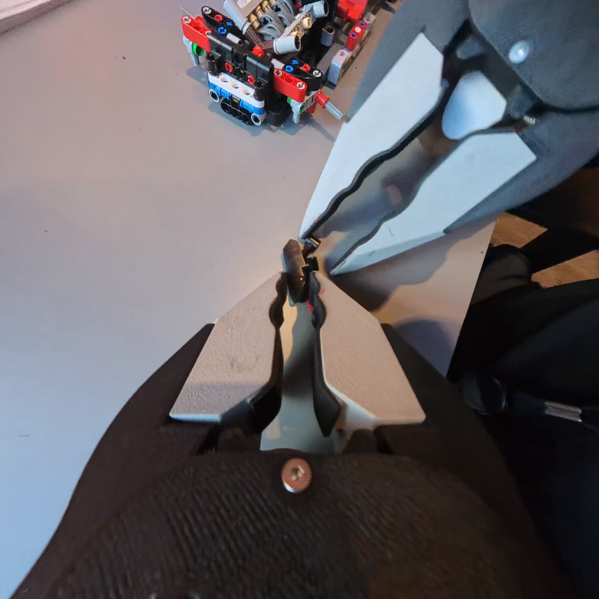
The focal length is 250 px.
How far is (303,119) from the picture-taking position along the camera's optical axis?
0.614 feet

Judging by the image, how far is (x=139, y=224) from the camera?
0.15 metres

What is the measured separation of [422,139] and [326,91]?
0.275ft

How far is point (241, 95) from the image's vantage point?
0.525ft

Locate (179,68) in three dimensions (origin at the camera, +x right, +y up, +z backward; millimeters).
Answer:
(-85, 164, -179)

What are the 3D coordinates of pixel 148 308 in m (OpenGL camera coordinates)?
(-0.083, -0.005, -0.138)

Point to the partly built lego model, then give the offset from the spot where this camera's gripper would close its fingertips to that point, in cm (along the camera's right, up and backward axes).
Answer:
(259, 65), offset (-2.3, 12.2, 0.5)

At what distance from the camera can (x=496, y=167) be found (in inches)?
4.16

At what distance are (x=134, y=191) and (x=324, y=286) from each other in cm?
13.1

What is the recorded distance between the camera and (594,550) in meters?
0.12

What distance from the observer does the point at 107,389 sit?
0.13 metres

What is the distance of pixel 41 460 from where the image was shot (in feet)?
0.38

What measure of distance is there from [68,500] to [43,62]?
0.839 ft

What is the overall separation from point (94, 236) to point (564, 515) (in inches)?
11.41

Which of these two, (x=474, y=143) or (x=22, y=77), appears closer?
(x=474, y=143)

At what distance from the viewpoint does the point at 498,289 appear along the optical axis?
0.916 feet

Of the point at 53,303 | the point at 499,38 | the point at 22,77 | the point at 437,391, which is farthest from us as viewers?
the point at 22,77

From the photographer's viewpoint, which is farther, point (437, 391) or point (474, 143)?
point (474, 143)
